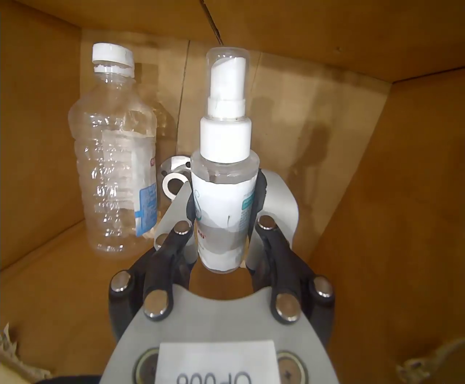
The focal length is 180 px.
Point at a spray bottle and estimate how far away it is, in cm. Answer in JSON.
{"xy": [223, 166], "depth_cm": 9.0}
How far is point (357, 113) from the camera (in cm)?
13.3
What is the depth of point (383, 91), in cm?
12.4
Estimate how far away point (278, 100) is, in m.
0.143
